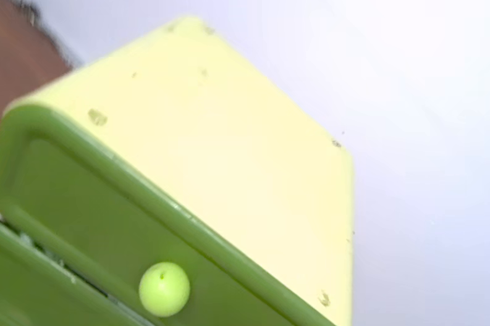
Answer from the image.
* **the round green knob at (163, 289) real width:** 2.5 centimeters
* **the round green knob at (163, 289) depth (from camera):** 19.8 centimeters
